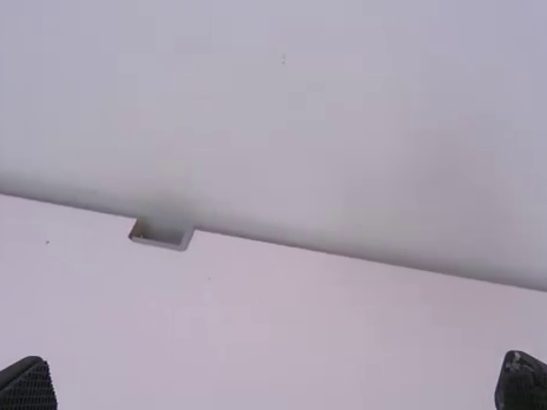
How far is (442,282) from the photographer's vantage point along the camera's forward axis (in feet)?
1.519

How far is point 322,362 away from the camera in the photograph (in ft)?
1.304

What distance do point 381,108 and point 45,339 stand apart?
1.149ft

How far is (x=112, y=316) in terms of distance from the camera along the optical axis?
0.422 m

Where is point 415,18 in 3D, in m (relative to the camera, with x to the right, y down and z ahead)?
(0.099, -0.131, 0.324)

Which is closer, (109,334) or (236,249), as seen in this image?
(109,334)

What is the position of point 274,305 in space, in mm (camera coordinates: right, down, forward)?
(1, 95, 437)

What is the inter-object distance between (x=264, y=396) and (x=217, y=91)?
0.848 ft

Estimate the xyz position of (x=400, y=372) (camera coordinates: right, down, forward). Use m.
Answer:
(0.108, 0.144, 0.393)

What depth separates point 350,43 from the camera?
1.132 ft

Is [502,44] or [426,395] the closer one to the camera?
[502,44]

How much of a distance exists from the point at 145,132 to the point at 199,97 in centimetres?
7.6

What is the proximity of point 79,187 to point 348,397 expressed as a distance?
14.35 inches

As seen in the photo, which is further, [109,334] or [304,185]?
[304,185]

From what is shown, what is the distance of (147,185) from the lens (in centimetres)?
49.8

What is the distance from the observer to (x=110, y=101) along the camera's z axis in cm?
43.1

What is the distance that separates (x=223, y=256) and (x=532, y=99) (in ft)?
1.011

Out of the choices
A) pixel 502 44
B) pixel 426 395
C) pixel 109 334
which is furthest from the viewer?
pixel 109 334

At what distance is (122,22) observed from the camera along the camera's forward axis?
0.372 m

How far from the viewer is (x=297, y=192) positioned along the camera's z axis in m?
0.461

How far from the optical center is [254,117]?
0.409 meters

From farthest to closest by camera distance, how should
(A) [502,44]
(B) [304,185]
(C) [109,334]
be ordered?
(B) [304,185] > (C) [109,334] > (A) [502,44]

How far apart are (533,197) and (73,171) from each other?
0.462 metres
